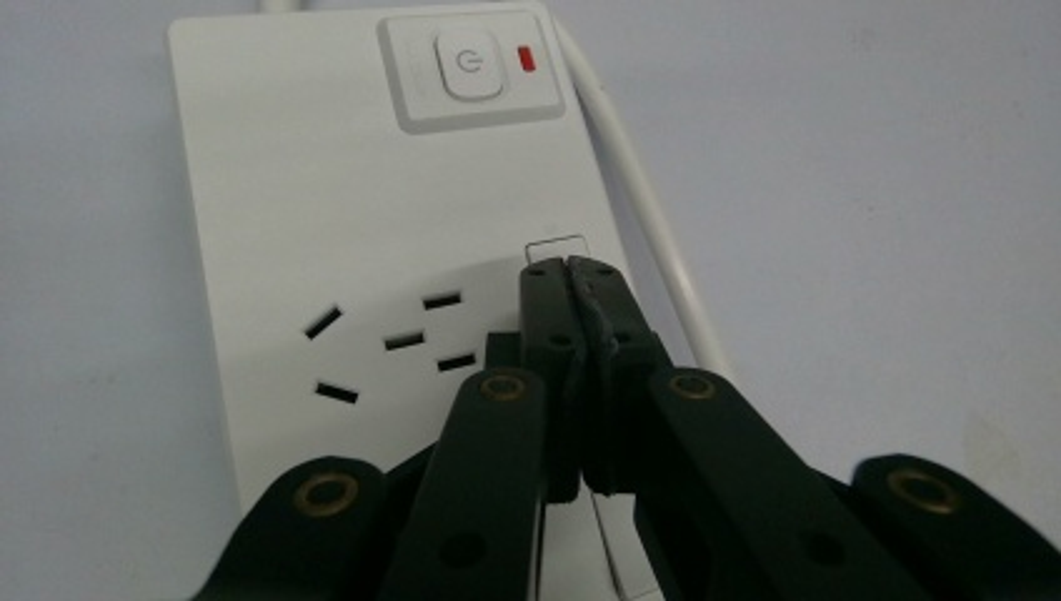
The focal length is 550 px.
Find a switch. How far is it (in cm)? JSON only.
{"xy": [466, 48], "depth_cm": 12.3}
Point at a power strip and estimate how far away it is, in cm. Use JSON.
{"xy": [396, 176], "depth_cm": 11.5}
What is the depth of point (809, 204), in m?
0.17
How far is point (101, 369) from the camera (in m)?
0.12
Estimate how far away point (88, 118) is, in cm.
12.7
